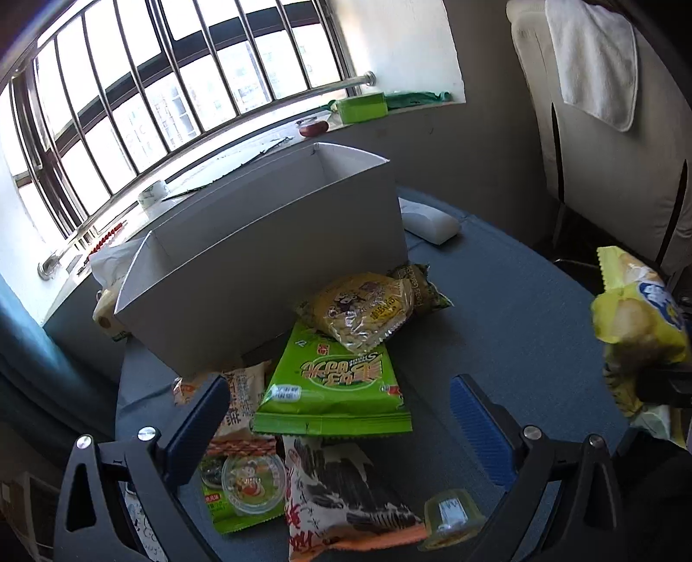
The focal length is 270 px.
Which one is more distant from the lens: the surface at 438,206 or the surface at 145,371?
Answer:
The surface at 438,206.
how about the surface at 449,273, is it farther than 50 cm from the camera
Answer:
Nope.
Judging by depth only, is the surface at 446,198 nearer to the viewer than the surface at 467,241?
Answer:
Nope.
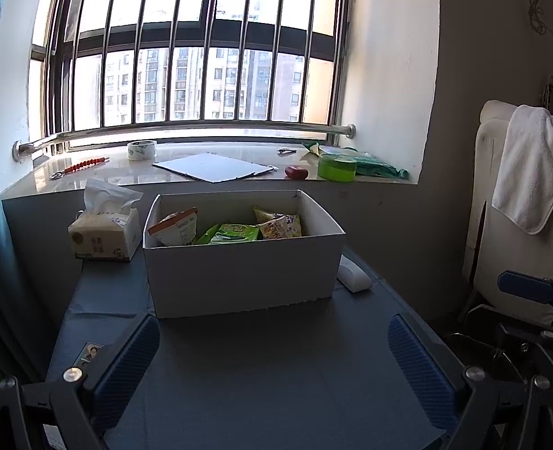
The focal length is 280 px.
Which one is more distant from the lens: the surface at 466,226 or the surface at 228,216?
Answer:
The surface at 466,226.
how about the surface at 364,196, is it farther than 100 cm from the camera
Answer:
Nope.
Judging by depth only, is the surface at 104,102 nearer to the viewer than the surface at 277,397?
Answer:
Nope.
